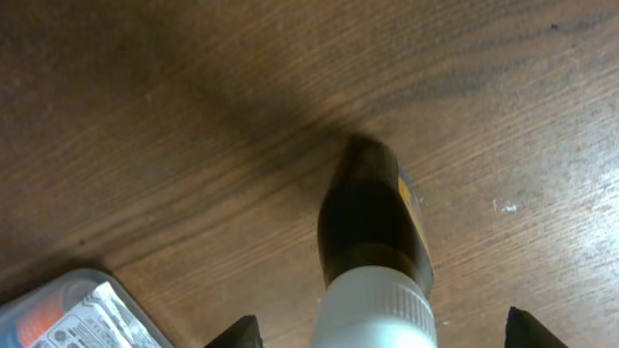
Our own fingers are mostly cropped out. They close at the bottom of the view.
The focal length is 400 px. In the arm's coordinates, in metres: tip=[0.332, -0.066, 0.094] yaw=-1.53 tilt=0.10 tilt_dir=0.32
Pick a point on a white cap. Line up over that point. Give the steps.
White cap: pixel (375, 336)
Spot straight below the gripper: (366, 337)
Gap right in the image: about 0.002 m
Gap up in the image: about 0.006 m
Image right, in the arm's axes = (cos(yaw), sin(yaw)) = (cos(-1.53), sin(-1.53)) = (0.041, -0.999)
Image up, in the arm's axes = (-sin(yaw), cos(yaw)) = (0.999, 0.041)
Move = gap right * image right + gap up * image up = 0.002 * (0.041, -0.999) + 0.006 * (0.999, 0.041) = (0.006, -0.002) m
Goal = tip + move = (0.332, -0.066) + (0.006, -0.002) = (0.338, -0.068) m
Length of the move = sqrt(0.006^2 + (-0.002)^2) = 0.006 m
Lined up already (within 0.02 m)? 0.006 < 0.02, so yes
